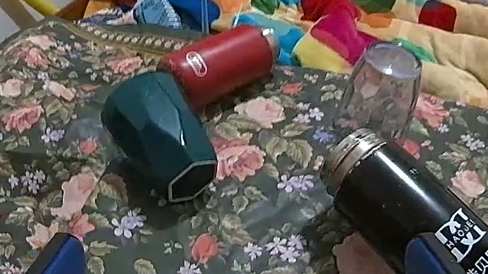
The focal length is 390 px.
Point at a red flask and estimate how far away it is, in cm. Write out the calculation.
Position in the image: (218, 64)
Edges: (208, 36), (236, 90)
Apparent size = √((236 - 208)² + (90 - 36)²) = 61 px
Actual size ≈ 5.9 cm
Depth = focal length × actual size / apparent size = 390 × 5.9 / 61 = 37.7 cm
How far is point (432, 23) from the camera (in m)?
0.761
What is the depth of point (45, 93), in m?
0.429
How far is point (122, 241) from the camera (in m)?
0.269
